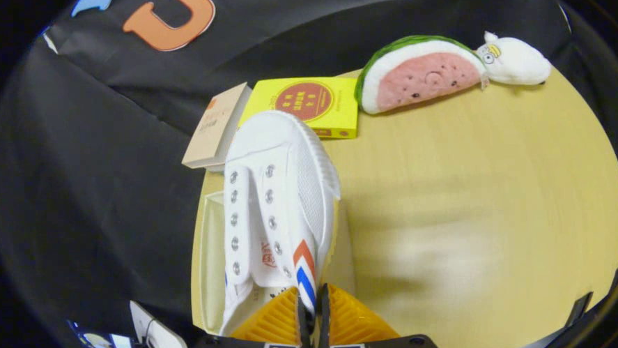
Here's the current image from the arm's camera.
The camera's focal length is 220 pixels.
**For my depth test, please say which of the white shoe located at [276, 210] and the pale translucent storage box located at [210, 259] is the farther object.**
The pale translucent storage box

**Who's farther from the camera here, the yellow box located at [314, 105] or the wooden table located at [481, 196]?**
The yellow box

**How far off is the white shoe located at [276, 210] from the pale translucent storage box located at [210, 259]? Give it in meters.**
0.262 meters

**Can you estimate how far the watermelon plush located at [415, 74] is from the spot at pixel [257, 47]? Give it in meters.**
0.518 meters

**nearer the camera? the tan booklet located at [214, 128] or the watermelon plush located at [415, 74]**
The watermelon plush

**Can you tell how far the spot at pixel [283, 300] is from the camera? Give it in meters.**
0.107 meters

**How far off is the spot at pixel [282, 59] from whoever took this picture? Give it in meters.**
0.657 meters

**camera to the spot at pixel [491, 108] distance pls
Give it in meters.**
0.351 meters

